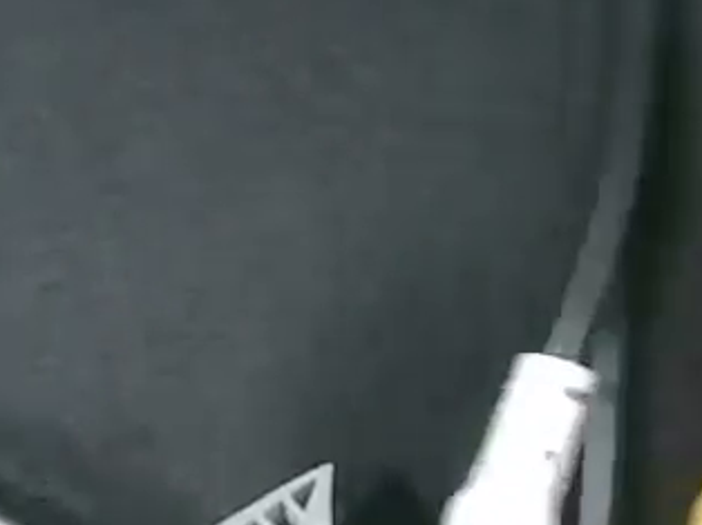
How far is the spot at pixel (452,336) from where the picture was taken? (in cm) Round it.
13 cm.

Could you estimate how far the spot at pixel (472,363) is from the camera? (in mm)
127 mm.

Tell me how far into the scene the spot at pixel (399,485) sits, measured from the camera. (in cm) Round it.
13 cm.

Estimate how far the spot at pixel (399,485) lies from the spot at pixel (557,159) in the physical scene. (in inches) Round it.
2 in.

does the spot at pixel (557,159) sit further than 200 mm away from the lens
No.

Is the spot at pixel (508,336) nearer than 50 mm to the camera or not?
No.

